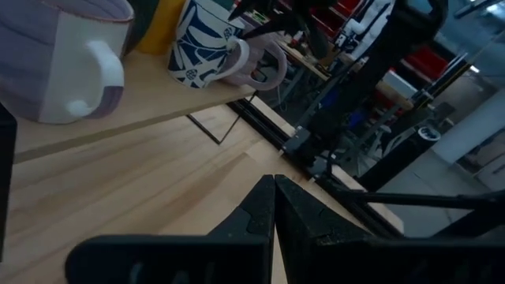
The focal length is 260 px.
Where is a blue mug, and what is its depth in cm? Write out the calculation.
Position in the image: (207, 39)
Edge pixels: (176, 36), (248, 56)
Apparent span = sqrt((248 - 176)^2 + (56 - 36)^2) = 75 px
True span: about 9.9 cm
Distance from the camera = focal length * true span / apparent span = 260 * 9.9 / 75 = 34.3 cm
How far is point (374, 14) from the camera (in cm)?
223.5
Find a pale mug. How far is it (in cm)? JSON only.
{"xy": [64, 35], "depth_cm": 15.3}
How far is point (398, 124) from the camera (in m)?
2.85
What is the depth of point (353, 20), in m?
2.37
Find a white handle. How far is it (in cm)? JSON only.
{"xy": [106, 57], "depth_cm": 16.6}
